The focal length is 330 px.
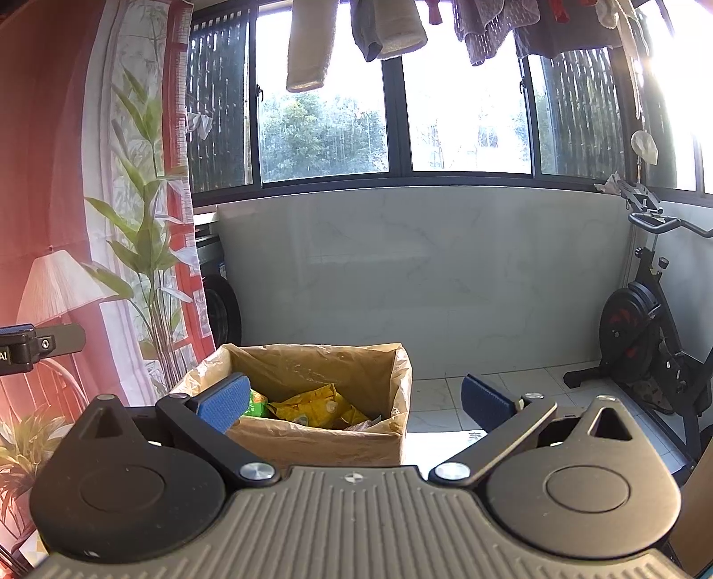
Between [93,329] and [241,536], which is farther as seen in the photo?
[93,329]

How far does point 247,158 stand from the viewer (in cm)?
160.7

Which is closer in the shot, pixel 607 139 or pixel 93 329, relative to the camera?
pixel 93 329

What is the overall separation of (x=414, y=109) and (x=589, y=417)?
1710 mm

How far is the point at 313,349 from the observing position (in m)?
0.512

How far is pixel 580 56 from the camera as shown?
1.297 meters

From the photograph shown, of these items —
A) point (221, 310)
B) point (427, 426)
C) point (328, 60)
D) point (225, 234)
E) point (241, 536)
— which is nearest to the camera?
point (241, 536)

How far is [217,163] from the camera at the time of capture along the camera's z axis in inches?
64.46

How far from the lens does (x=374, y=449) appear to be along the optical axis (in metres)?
0.310

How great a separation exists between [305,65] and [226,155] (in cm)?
77.7

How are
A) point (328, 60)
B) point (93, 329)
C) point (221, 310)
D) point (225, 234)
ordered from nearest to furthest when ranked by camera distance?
1. point (93, 329)
2. point (328, 60)
3. point (221, 310)
4. point (225, 234)

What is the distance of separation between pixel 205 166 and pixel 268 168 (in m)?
0.410

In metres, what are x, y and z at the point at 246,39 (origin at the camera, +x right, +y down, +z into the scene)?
(-0.601, -1.430, 1.389)

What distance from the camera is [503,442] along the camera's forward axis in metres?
0.064

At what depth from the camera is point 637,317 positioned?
1089 millimetres

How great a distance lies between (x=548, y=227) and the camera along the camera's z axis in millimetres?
1418

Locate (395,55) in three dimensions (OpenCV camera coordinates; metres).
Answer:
(0.126, -0.730, 0.819)

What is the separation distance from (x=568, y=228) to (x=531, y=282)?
0.350 metres

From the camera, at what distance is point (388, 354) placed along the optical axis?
0.490 metres

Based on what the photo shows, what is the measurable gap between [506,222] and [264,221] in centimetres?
114.5

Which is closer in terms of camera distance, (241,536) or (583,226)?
(241,536)

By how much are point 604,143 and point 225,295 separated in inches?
89.20

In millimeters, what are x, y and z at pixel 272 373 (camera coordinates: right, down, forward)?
(-131, 127, 517)
